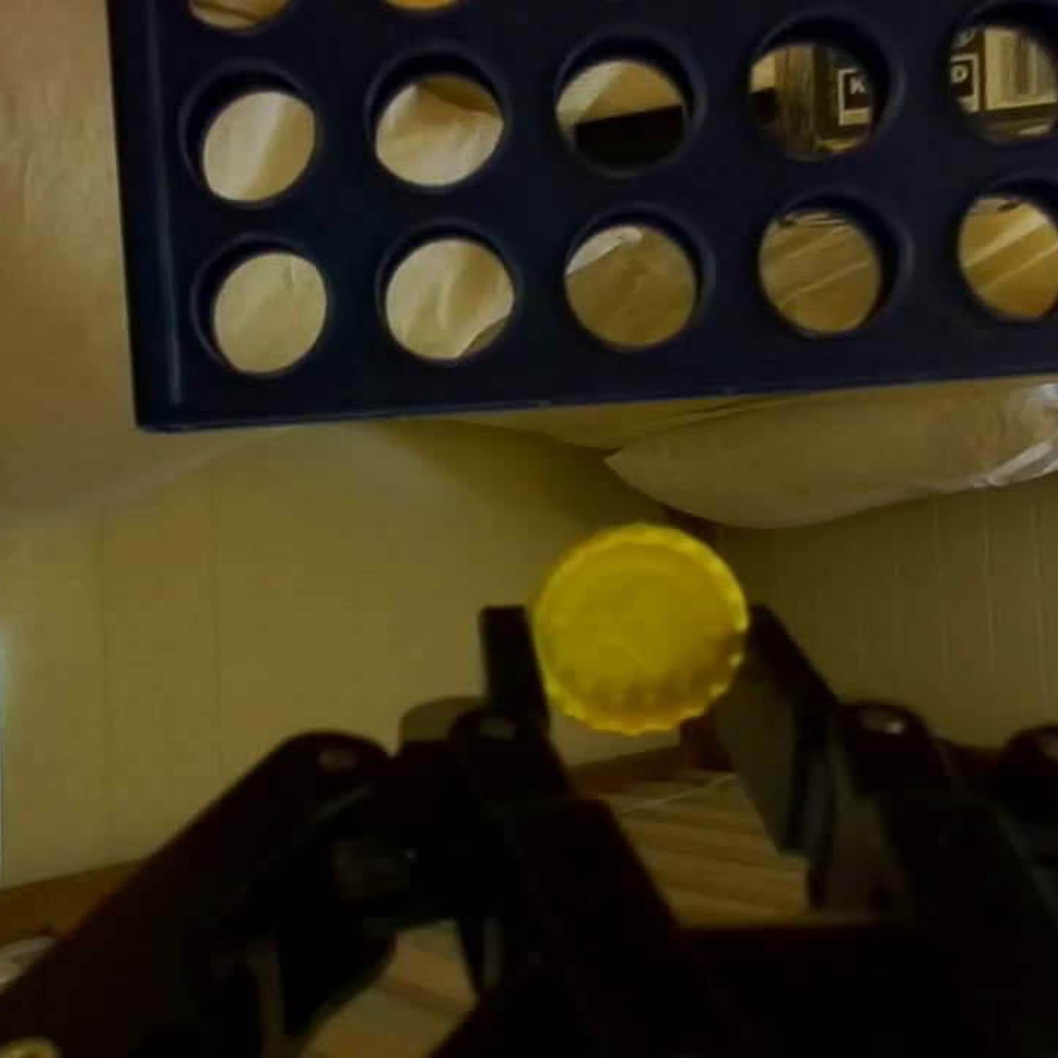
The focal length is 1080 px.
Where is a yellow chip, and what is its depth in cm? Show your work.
Pixel: (639, 614)
Edges: (621, 528), (662, 731)
Size in the image = √((662 − 621)² + (731 − 528)²) = 207 px
Physical size ≈ 3.1 cm
Depth = focal length × physical size ÷ size in the image = 1080 × 3.1 ÷ 207 = 16.2 cm
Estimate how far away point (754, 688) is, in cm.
15.1
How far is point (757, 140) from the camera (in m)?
0.191
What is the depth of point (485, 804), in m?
0.108
